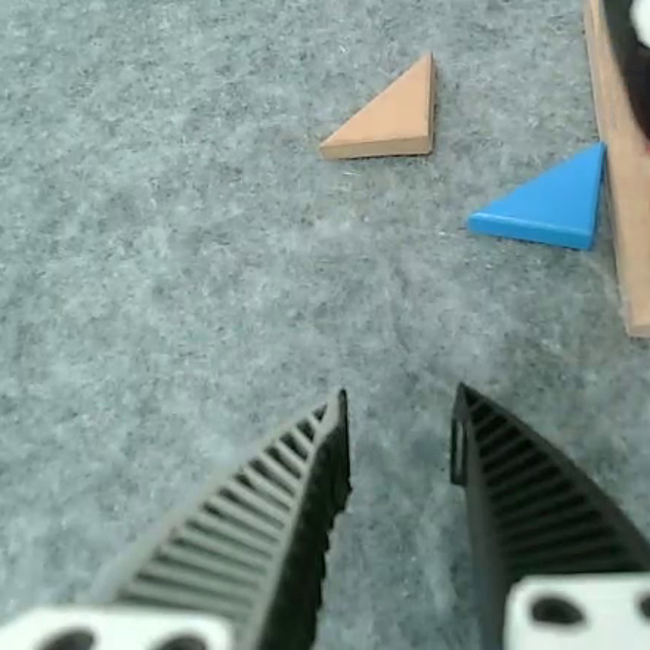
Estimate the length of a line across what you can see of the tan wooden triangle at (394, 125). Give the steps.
True size ≈ 2.4 cm
Opposite edges: (372, 100), (421, 156)
Size in pixels = √((421 - 372)² + (156 - 100)²) = 74 px
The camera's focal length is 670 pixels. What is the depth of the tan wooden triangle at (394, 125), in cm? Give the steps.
Distance from the camera = focal length × true size / size in pixels = 670 × 2.4 / 74 = 21.7 cm
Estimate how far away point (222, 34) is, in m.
0.242
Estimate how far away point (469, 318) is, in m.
0.184
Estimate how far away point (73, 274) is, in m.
0.201
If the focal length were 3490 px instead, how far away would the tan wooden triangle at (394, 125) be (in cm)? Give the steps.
Distance from the camera = focal length × true size / size in pixels = 3490 × 2.4 / 74 = 113.2 cm
